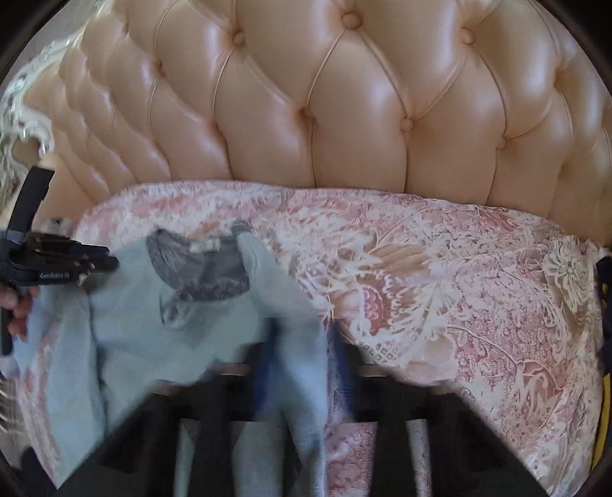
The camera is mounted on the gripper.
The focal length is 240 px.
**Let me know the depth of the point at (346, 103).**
21.0 cm

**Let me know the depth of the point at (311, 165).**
28.5 cm

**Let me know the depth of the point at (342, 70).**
18.1 cm

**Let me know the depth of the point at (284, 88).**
20.9 cm

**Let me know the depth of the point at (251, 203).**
27.0 cm

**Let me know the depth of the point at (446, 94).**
17.2 cm

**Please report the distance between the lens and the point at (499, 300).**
14.7 cm

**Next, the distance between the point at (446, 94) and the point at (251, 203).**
26.5 cm

